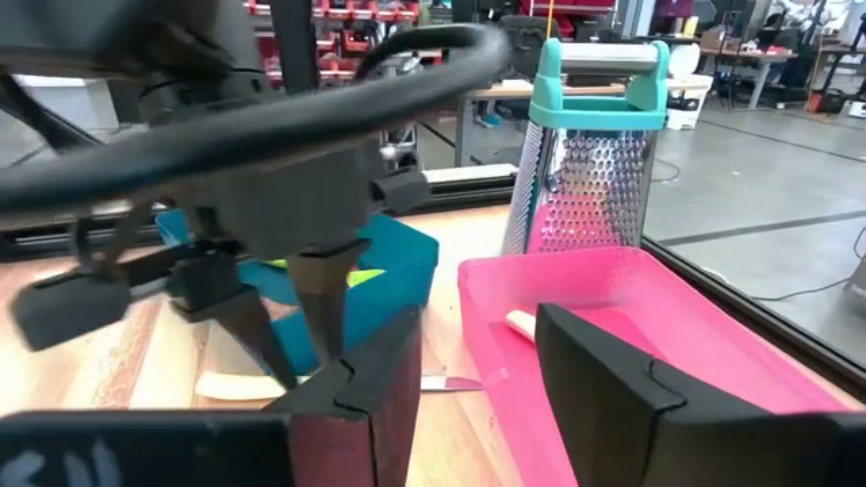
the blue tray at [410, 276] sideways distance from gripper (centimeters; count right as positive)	-3.3
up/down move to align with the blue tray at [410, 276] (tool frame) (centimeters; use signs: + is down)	11.2
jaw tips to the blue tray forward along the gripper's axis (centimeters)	26.5
